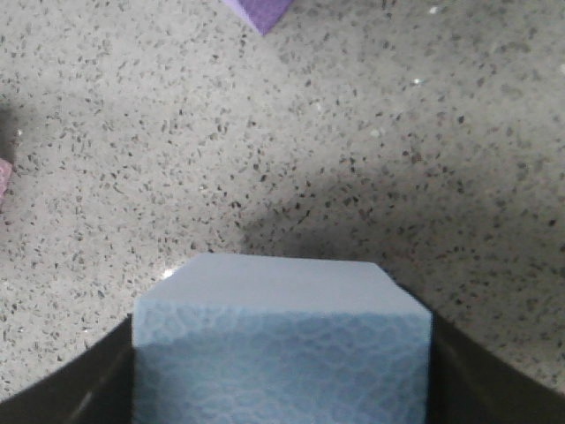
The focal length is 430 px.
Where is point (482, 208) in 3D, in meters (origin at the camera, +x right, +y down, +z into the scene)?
(0.070, 0.002, 0.152)

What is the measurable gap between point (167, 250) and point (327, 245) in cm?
6.4

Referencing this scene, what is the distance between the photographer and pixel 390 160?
0.157 metres

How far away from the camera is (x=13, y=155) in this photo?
0.184m

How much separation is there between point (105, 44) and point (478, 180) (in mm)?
151

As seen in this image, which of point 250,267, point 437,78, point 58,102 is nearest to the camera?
point 250,267

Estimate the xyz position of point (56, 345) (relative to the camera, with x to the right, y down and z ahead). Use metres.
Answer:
(-0.094, 0.060, 0.184)

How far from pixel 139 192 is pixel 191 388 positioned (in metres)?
0.099

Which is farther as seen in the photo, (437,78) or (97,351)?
(437,78)

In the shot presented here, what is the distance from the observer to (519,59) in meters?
0.148

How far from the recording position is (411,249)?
0.514 ft

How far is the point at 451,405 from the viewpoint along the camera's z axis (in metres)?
0.078

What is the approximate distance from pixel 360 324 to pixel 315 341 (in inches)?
0.40

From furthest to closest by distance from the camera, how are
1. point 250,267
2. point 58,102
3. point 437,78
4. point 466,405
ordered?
1. point 58,102
2. point 437,78
3. point 250,267
4. point 466,405

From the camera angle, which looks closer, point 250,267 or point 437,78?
point 250,267

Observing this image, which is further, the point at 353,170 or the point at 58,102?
the point at 58,102

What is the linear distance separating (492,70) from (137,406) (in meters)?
0.146

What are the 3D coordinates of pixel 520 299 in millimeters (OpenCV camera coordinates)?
(83, 34, 151)

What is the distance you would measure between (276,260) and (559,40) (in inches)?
4.69

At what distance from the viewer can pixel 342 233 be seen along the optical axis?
0.527 feet

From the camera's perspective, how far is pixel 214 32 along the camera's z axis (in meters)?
0.167

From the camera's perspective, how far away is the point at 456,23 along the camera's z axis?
151mm

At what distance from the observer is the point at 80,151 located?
179mm
